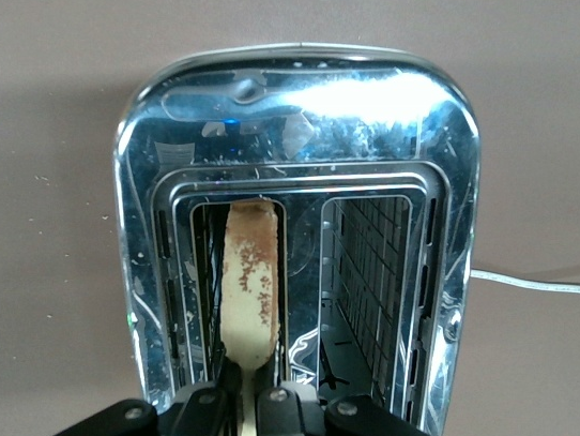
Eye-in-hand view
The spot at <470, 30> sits 325 mm from the camera.
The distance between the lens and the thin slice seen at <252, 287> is 138 mm.
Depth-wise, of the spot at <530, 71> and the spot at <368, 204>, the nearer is the spot at <368, 204>.
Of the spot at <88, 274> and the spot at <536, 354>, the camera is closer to the spot at <88, 274>.
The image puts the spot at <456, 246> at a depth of 177 mm.
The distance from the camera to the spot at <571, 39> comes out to 337 mm.
